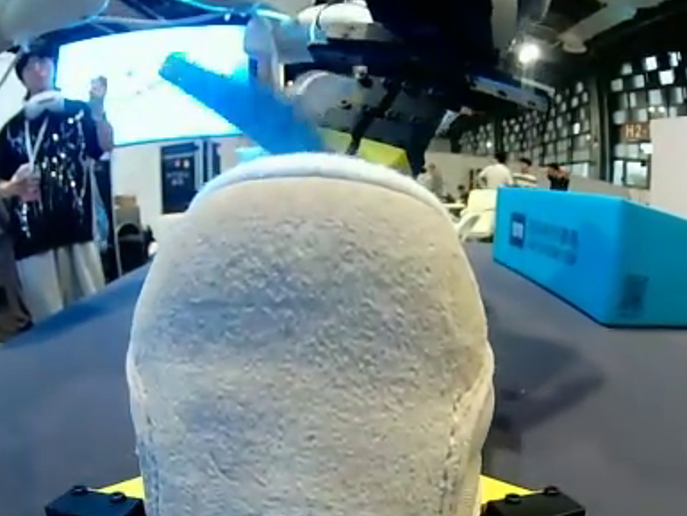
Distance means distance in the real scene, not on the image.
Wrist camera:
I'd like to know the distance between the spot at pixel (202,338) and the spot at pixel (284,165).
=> 1.4in
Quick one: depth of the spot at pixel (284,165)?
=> 2.8in
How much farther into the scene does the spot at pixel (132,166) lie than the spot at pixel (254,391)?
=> 142.1in
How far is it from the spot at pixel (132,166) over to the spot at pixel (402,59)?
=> 170.1in
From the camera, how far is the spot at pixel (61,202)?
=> 43.8in
